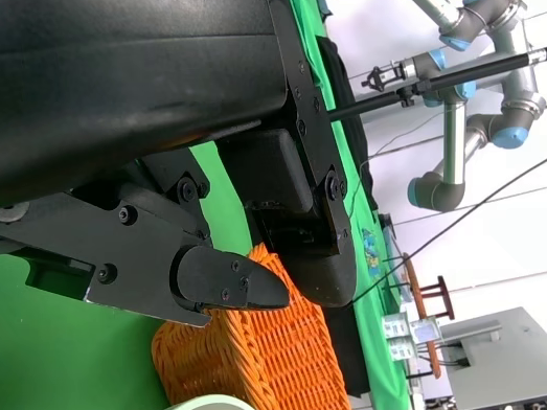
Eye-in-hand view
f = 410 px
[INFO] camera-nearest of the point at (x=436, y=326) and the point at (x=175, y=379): the point at (x=175, y=379)
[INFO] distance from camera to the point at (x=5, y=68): 51 millimeters
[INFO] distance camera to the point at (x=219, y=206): 461 millimeters
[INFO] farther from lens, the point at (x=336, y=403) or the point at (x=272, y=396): the point at (x=336, y=403)
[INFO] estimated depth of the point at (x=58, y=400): 210 millimeters
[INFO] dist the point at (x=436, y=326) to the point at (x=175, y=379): 769 millimeters
